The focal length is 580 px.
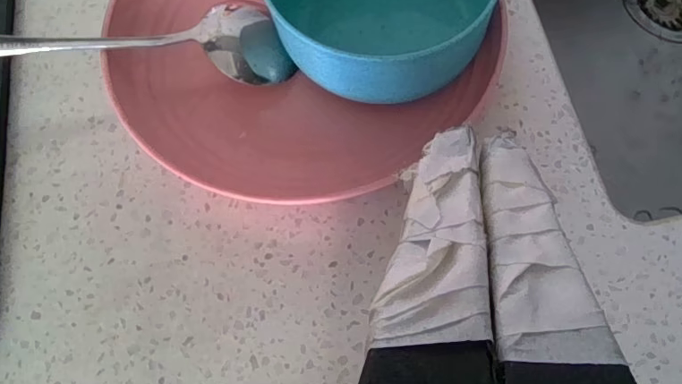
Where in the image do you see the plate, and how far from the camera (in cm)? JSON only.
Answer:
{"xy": [218, 131], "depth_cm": 28.1}

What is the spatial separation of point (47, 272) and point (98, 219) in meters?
0.03

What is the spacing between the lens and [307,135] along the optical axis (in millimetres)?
280

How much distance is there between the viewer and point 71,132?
322 mm

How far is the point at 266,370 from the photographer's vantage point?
26.1 cm

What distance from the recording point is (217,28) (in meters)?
0.27

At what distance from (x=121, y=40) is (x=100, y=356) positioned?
0.465ft

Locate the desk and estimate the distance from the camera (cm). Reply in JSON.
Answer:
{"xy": [199, 309], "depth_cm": 27.7}

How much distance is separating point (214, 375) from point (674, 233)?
224 mm

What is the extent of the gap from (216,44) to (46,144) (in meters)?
0.12

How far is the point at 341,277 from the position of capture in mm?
273

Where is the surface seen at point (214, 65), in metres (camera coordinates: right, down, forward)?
(-0.062, -0.063, 0.298)

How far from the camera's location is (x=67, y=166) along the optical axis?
0.32 m

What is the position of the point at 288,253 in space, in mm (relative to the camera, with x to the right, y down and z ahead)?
(-23, 29, 282)

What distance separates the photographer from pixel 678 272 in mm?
255

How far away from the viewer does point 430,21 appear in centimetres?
27.5
